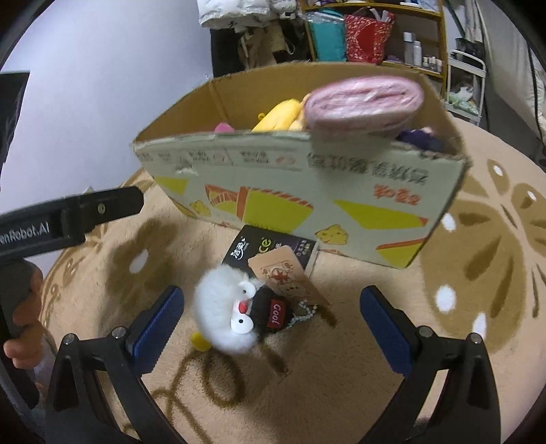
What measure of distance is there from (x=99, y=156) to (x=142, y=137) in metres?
1.023

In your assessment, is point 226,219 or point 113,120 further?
point 113,120

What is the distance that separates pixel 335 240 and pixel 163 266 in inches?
6.70

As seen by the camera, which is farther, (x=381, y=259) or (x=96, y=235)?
(x=96, y=235)

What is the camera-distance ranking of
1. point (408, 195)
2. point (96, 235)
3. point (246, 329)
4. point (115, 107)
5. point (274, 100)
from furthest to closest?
point (115, 107), point (96, 235), point (274, 100), point (246, 329), point (408, 195)

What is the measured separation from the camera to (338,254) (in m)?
0.164

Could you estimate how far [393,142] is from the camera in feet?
0.222

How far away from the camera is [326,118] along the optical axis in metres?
0.063

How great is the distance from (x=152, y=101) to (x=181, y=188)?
1.102 m

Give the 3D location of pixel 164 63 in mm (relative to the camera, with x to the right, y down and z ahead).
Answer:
(-593, -896, 783)

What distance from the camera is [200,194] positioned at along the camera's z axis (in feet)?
0.566

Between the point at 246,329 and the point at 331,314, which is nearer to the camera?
the point at 246,329

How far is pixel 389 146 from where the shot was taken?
7.0 centimetres

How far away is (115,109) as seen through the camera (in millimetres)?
733

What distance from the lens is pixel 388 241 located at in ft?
0.402

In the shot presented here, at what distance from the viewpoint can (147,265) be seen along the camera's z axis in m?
0.204

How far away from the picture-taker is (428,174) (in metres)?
0.071

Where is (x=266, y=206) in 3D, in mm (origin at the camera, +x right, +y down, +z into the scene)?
(-4, -14, 147)

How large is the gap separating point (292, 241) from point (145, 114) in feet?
3.864

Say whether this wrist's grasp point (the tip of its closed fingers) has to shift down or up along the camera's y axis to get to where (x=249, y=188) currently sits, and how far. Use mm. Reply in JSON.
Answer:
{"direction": "up", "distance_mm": 61}

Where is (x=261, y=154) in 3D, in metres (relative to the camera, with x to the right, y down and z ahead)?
(-0.005, -0.037, 0.104)

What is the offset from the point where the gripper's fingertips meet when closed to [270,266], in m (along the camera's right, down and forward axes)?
(-0.002, -0.012, 0.000)

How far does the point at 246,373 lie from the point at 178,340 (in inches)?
2.57

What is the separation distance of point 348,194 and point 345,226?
31mm

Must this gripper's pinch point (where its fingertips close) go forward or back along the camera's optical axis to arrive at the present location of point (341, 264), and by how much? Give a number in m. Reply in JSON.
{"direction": "forward", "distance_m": 0.031}

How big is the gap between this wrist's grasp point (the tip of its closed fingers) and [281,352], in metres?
0.052

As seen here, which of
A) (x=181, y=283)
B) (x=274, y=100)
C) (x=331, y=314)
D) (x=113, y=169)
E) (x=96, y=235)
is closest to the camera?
(x=331, y=314)
